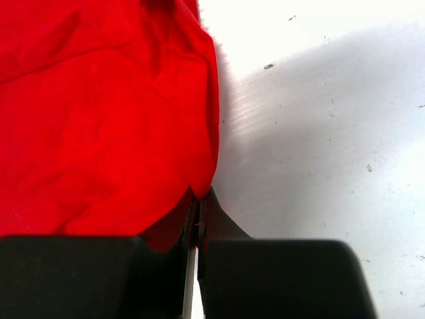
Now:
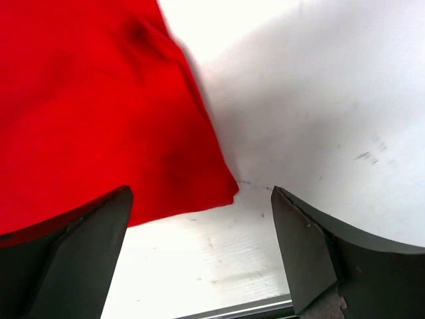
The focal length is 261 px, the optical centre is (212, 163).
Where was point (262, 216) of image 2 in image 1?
out of view
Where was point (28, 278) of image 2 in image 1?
on the gripper
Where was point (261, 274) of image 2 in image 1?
out of view
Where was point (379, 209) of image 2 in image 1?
out of view
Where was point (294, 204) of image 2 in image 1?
on the gripper
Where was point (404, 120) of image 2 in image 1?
out of view
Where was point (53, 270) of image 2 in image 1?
on the gripper
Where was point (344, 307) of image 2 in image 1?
on the gripper
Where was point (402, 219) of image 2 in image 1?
out of view
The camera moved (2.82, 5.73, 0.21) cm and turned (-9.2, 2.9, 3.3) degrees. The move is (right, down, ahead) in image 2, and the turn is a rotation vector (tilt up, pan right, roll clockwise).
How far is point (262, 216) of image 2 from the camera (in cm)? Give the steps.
Match in image 1: out of view, so can't triangulate
Depth by eye ≈ 20.6 cm
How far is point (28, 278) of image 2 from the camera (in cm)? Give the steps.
Match in image 1: it moves with the camera, so can't triangulate
Depth by eye ≈ 6.6 cm
